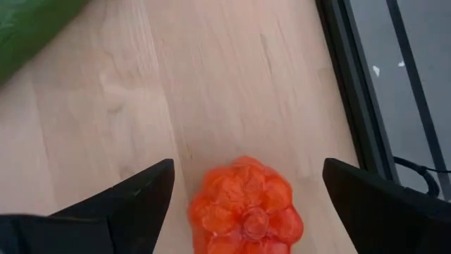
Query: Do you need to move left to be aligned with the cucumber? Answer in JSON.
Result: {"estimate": true}
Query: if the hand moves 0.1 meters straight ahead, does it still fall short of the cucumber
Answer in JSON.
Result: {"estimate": false}
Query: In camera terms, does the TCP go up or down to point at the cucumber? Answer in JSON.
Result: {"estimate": "up"}
